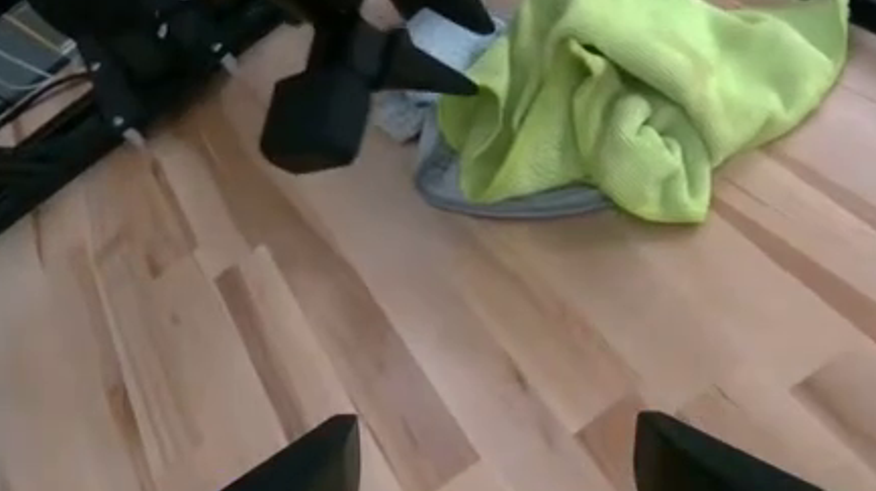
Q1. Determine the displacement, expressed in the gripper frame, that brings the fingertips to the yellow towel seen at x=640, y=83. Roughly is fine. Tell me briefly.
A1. That's 4 inches right, 2 inches up and 11 inches forward.

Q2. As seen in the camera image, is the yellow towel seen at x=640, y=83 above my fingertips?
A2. Yes.

